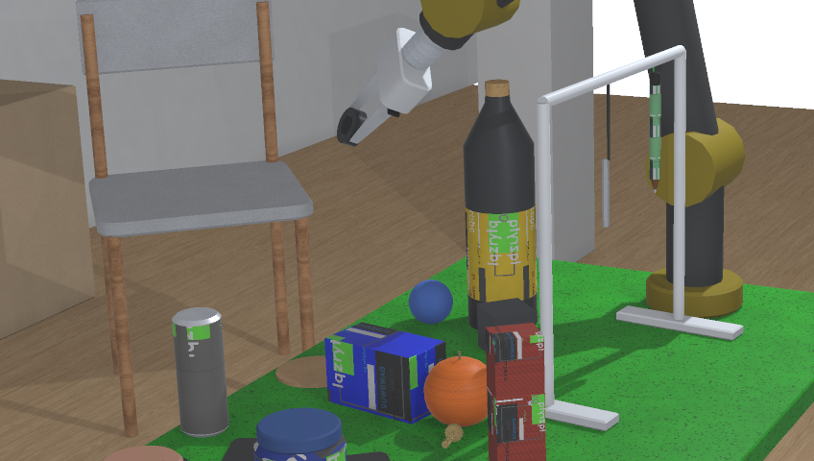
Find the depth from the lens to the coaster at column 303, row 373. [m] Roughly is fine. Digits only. 2.0
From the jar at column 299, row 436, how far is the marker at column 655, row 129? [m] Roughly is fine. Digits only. 0.7
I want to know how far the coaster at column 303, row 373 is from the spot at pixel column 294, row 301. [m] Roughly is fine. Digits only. 2.3
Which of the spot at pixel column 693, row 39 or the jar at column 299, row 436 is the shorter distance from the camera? jar at column 299, row 436
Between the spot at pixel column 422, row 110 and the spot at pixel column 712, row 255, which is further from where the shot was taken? spot at pixel column 422, row 110
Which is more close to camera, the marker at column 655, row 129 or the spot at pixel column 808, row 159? marker at column 655, row 129
